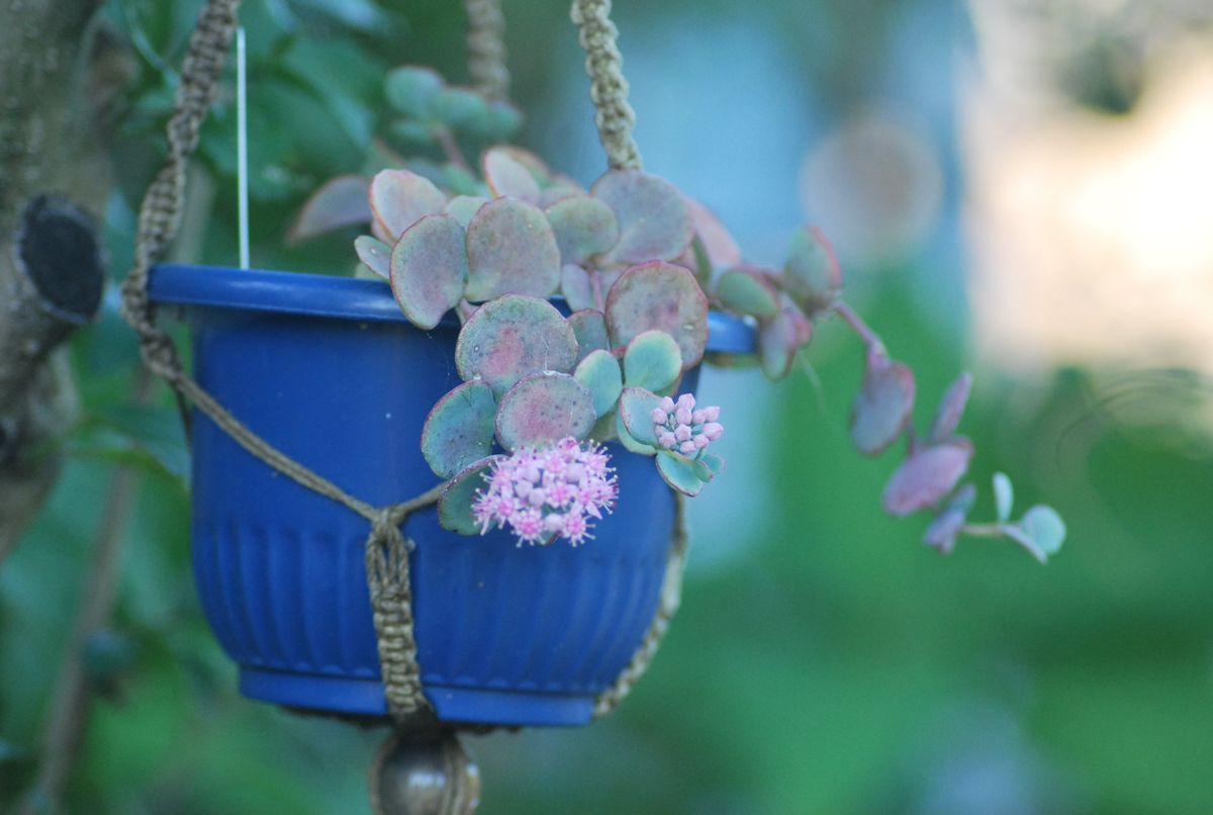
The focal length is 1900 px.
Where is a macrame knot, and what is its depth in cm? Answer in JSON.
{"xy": [393, 613], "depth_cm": 43.7}
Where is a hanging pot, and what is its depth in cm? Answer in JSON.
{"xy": [372, 450], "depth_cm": 44.0}
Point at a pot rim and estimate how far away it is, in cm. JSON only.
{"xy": [342, 297], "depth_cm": 42.5}
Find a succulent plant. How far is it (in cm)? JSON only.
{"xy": [608, 328], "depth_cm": 42.2}
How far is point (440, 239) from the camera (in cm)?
41.5
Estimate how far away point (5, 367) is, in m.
0.507
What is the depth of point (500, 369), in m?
0.403
